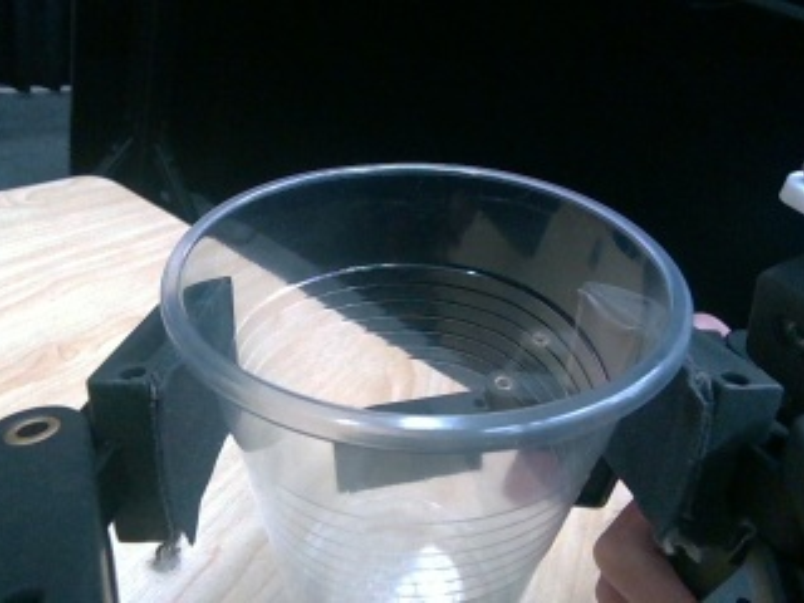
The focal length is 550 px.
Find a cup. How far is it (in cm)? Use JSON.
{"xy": [463, 307], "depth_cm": 13.4}
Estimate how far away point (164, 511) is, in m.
0.079
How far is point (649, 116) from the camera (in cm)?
75.0
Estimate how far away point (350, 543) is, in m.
0.078
